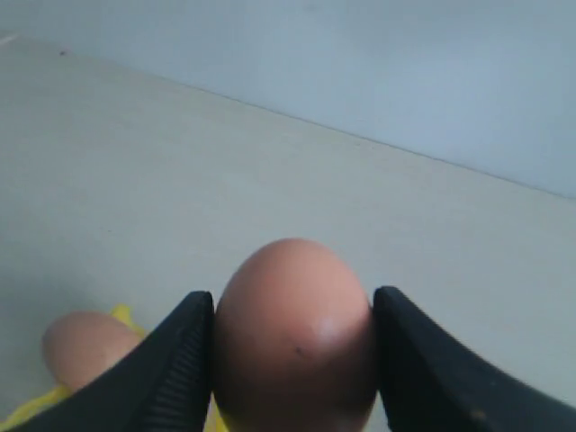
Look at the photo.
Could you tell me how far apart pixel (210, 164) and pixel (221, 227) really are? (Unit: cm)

8.9

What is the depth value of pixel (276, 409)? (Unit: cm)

8.8

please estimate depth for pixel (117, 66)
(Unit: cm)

59.6

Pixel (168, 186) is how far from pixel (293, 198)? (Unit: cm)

12.1

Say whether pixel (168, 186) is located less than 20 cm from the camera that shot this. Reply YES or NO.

NO

